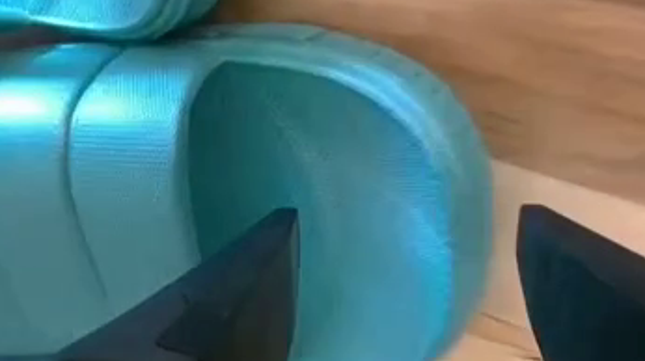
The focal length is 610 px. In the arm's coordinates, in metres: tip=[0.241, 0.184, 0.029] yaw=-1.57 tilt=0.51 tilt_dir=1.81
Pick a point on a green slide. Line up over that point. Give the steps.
Green slide: pixel (181, 190)
Going straight down, the gripper lands at: (483, 140)
Error right in the picture ≈ -0.046 m
Error up in the picture ≈ 0.000 m
Picture right, in the arm's axes = (cos(yaw), sin(yaw)) = (cos(-1.57), sin(-1.57)) = (0.001, -1.000)
Picture up, in the arm's axes = (-sin(yaw), cos(yaw)) = (1.000, 0.001)
Move = error right × picture right + error up × picture up = -0.046 × (0.001, -1.000) + 0.000 × (1.000, 0.001) = (0.000, 0.046) m
Goal = tip + move = (0.241, 0.184) + (0.000, 0.046) = (0.241, 0.230) m
Length of the move = √(0.000² + 0.046²) = 0.046 m
Lined up before moving (within 0.02 m)? 0.046 ≥ 0.02, so no
